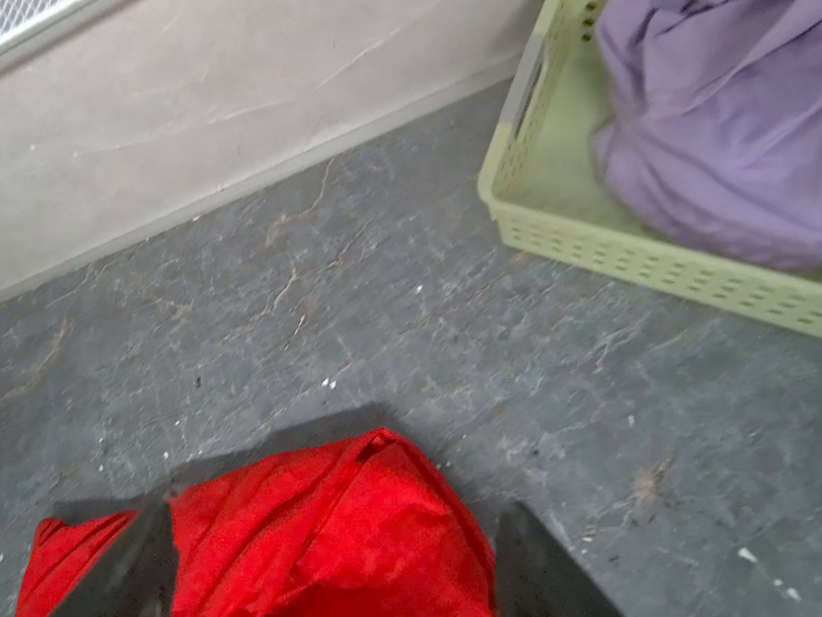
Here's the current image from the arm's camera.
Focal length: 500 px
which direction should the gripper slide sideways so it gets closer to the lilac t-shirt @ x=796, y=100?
Right
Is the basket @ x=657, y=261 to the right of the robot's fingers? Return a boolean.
True
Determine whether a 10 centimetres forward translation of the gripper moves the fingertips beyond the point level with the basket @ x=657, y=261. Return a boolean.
False
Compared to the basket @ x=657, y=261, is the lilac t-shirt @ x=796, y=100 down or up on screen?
Up
